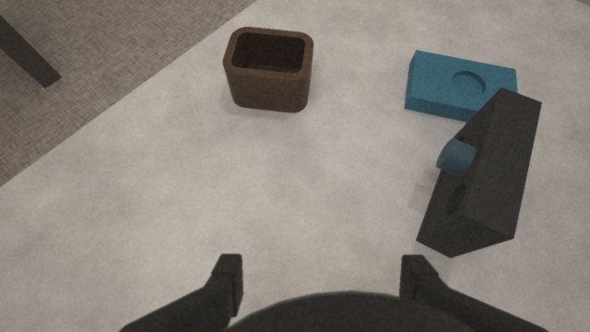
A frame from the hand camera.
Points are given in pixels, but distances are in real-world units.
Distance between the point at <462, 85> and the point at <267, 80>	20.9 centimeters
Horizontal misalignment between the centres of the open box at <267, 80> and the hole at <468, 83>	20.9 centimeters
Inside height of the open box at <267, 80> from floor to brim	4.2 centimeters
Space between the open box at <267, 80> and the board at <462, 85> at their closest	10.5 centimeters
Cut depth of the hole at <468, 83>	0.6 centimeters
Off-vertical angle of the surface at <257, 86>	0°
